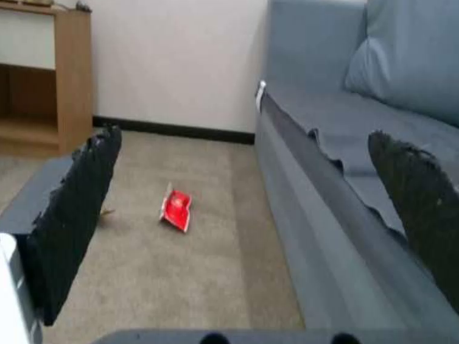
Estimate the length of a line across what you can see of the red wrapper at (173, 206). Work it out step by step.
Physical size: about 9.0 cm
Opposite edges: (162, 203), (189, 212)
Size in the image = sqrt((189 - 162)^2 + (212 - 203)^2) = 28 px
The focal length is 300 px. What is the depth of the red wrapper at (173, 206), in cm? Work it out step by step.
Distance = focal length * physical size / size in the image = 300 * 9.0 / 28 = 96.4 cm
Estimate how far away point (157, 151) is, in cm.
136.7
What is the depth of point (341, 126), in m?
0.692
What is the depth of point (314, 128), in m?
0.635
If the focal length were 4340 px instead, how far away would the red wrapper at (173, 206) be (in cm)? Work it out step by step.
Distance = focal length * physical size / size in the image = 4340 * 9.0 / 28 = 1395.0 cm
